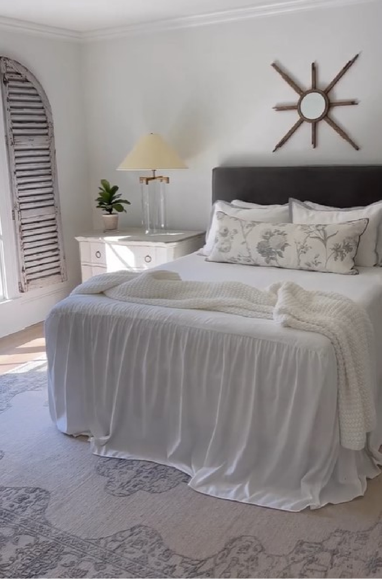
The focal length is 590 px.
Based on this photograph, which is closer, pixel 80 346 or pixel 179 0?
pixel 80 346

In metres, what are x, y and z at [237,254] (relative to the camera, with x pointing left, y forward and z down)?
(-0.29, 3.76, -0.22)

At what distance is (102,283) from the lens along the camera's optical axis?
3.08 meters

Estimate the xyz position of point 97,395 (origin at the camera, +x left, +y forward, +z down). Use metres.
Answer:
(0.47, 2.97, 0.53)

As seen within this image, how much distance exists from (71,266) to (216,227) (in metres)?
1.76

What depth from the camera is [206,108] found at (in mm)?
4582

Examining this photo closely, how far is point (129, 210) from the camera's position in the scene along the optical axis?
520 centimetres

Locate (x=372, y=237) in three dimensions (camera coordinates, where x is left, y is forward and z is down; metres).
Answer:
(-1.09, 3.57, -0.31)

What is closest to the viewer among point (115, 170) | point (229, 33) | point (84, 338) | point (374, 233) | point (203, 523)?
point (203, 523)

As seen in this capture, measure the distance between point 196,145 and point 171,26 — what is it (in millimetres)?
909

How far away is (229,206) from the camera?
423 cm

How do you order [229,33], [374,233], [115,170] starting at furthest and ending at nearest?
1. [115,170]
2. [229,33]
3. [374,233]

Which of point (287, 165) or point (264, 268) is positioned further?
point (287, 165)

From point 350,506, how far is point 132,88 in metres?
3.72

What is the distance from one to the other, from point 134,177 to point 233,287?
2462 mm

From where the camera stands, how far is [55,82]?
4.85m

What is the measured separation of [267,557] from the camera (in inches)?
83.3

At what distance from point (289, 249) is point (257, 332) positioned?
1.17 m

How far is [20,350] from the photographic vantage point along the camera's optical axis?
14.2 feet

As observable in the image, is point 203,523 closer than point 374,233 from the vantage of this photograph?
Yes

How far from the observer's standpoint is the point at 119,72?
16.2ft

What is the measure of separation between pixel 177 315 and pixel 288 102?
88.1 inches

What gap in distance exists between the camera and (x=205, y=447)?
2.70 metres
